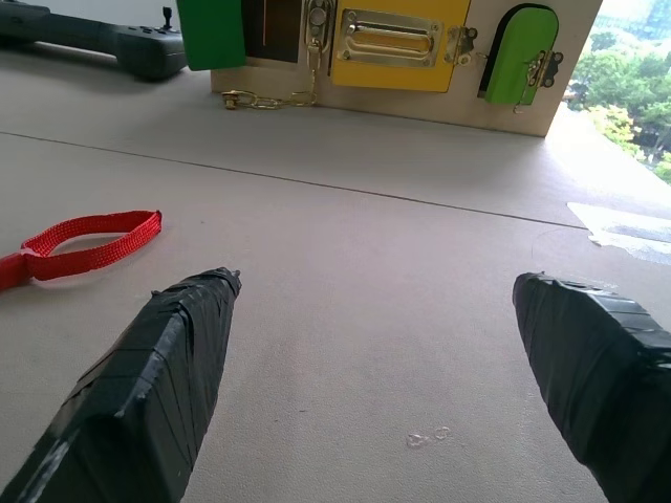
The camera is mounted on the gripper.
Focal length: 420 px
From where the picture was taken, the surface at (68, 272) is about 153 millimetres away.
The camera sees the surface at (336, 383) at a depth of 136 millimetres.
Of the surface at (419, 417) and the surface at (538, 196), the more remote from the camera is the surface at (538, 196).
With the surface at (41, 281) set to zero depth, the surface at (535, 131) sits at 226 millimetres.
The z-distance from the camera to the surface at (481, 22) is 314 millimetres.
